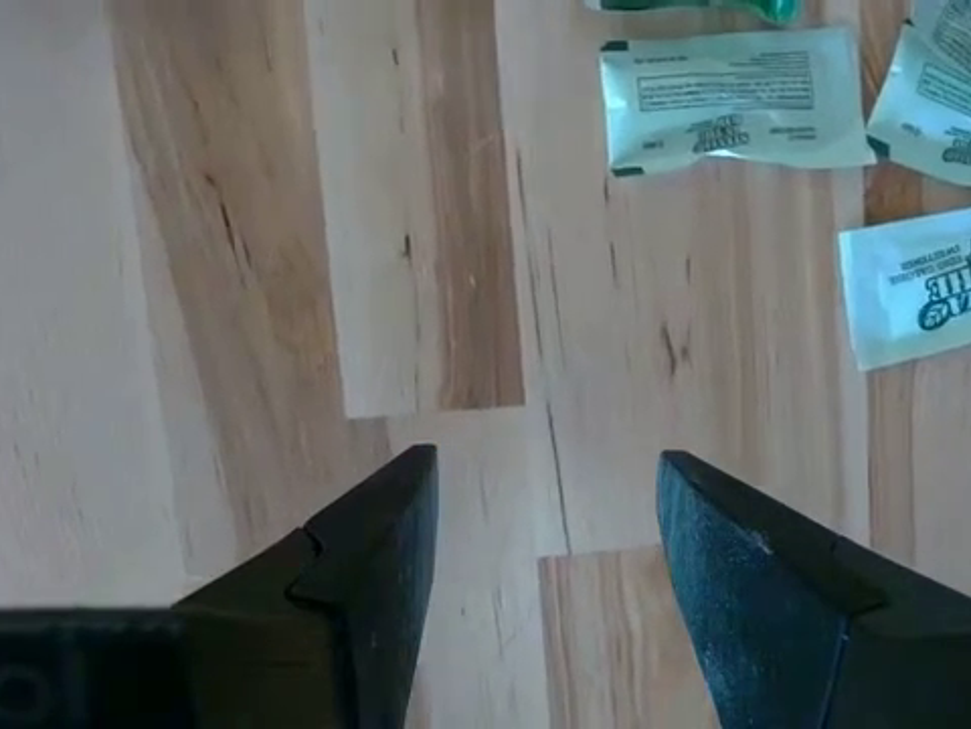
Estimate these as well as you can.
Distance from the fingertips to the larger packet located at [945, 128]: 137 millimetres.
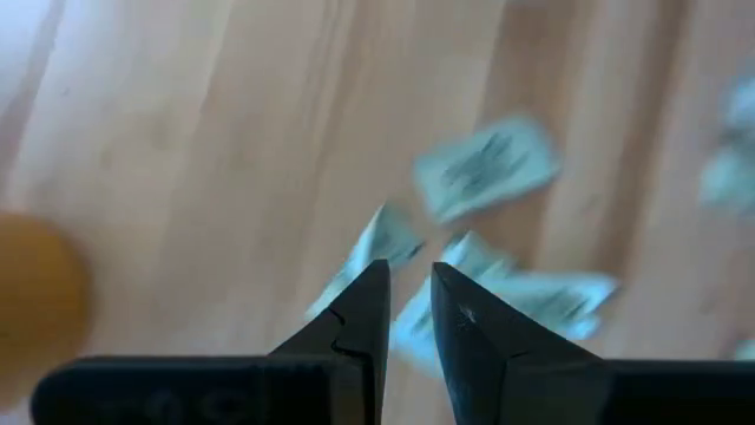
Distance from the fingertips to the pale green packet located at [484, 170]: 95 millimetres.
